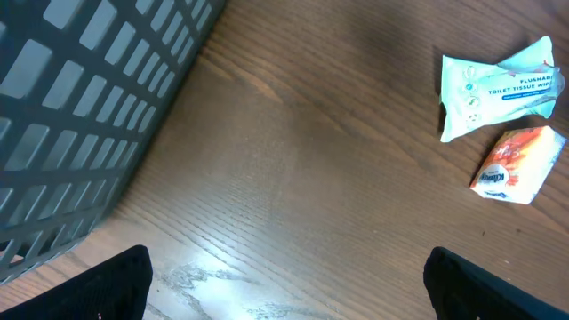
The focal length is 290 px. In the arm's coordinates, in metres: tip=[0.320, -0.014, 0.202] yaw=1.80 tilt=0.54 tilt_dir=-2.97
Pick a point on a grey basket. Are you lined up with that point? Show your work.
Grey basket: at (98, 56)
Where the gripper would land: (278, 209)
Error right in the picture ≈ -0.107 m
Error up in the picture ≈ 0.098 m
Picture right, in the arm's axes = (cos(yaw), sin(yaw)) = (cos(1.80), sin(1.80)) = (-0.227, 0.974)
Picture up, in the arm's axes = (-sin(yaw), cos(yaw)) = (-0.974, -0.227)
Move = error right · picture right + error up · picture up = -0.107 · (-0.227, 0.974) + 0.098 · (-0.974, -0.227) = (-0.071, -0.126) m
Target = tip + move = (0.320, -0.014) + (-0.071, -0.126) = (0.249, -0.140) m
Length of the move = √((-0.071)² + (-0.126)²) = 0.145 m
Lined up (within 0.02 m)? 0.145 ≥ 0.02, so no
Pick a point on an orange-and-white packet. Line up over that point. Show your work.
Orange-and-white packet: at (526, 151)
Where the gripper would land: (278, 209)
Error right in the picture ≈ 0.229 m
Error up in the picture ≈ 0.060 m
Picture right, in the arm's axes = (cos(yaw), sin(yaw)) = (cos(1.80), sin(1.80)) = (-0.227, 0.974)
Picture up, in the arm's axes = (-sin(yaw), cos(yaw)) = (-0.974, -0.227)
Move = error right · picture right + error up · picture up = 0.229 · (-0.227, 0.974) + 0.060 · (-0.974, -0.227) = (-0.110, 0.209) m
Target = tip + move = (0.320, -0.014) + (-0.110, 0.209) = (0.210, 0.195) m
Length of the move = √((-0.110)² + 0.209²) = 0.236 m
Lined up already (within 0.02 m)? 0.236 ≥ 0.02, so no
